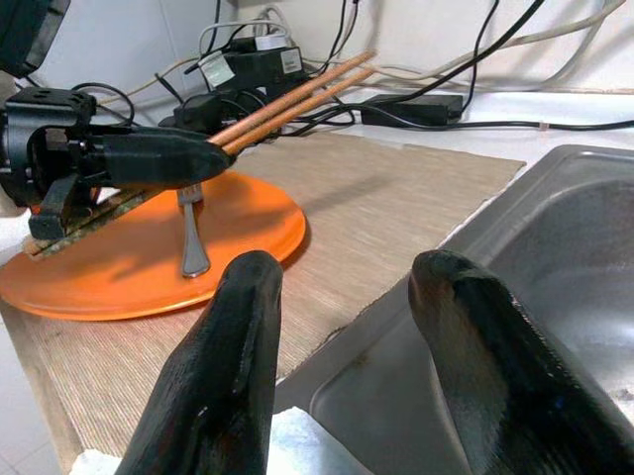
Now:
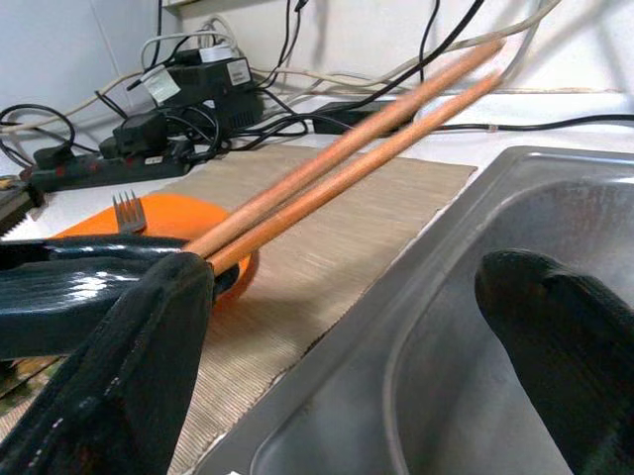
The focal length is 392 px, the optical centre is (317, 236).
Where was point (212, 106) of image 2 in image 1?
[264, 92]
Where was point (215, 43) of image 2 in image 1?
[269, 32]
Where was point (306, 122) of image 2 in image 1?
[354, 112]
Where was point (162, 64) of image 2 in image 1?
[219, 50]
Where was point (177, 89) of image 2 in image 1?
[232, 74]
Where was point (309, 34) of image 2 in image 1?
[363, 26]
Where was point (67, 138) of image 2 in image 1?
[127, 116]
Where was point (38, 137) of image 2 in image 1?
[101, 113]
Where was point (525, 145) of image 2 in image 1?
[577, 144]
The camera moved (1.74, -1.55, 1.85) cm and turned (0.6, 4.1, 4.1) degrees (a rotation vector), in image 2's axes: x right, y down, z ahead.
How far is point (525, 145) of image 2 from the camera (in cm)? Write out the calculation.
Match in image 1: (577, 144)
Lens distortion: small
Corrected for the turn = (577, 144) rotated by (-0.6, -4.1, -4.1) degrees = (531, 136)
Parallax in y = 136 - 145 = -9 px, too small to triangulate
Estimated depth: about 39.7 cm
